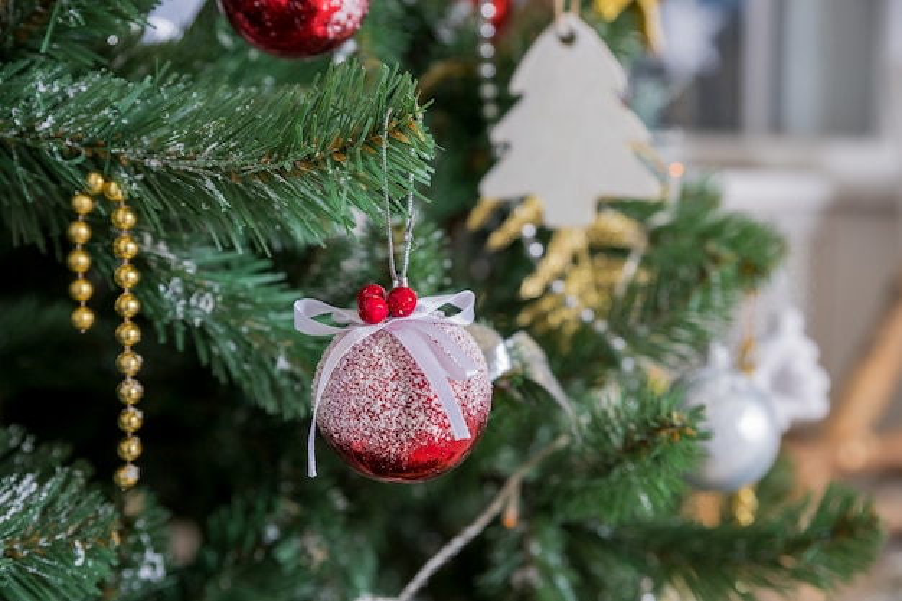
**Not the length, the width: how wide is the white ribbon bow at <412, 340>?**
6.2 centimeters

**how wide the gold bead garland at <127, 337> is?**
0.9 centimeters

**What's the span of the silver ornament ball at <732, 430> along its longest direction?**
5.6 centimeters

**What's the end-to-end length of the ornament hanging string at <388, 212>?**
6.3 centimeters

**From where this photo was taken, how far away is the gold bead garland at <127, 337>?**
59.4 centimeters

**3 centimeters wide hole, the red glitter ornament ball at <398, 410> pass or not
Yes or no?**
no

